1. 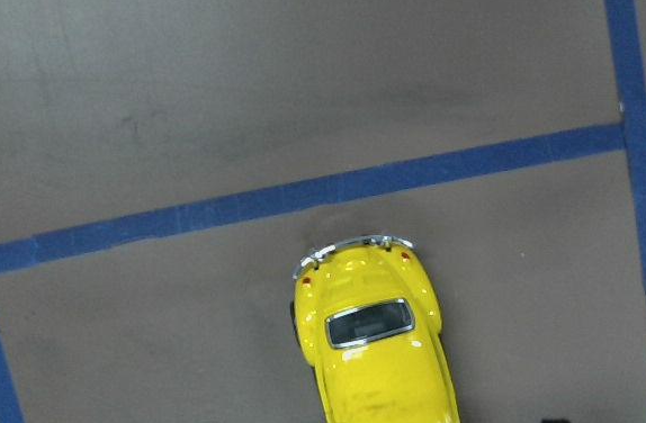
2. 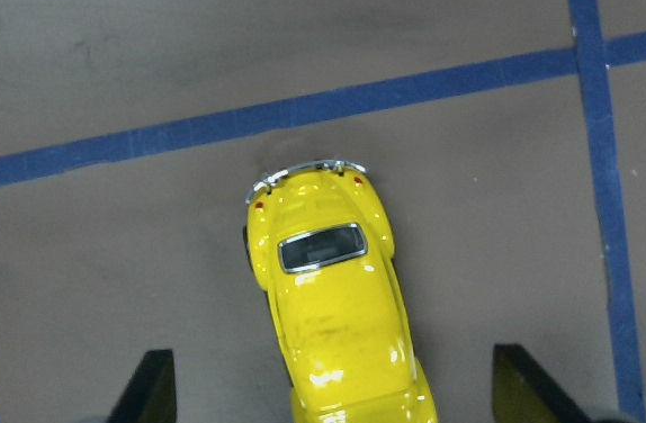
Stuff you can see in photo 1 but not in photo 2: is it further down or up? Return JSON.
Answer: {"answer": "up"}
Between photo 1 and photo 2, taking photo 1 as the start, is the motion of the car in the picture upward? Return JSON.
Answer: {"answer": "yes"}
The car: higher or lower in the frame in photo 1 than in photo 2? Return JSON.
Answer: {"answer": "lower"}
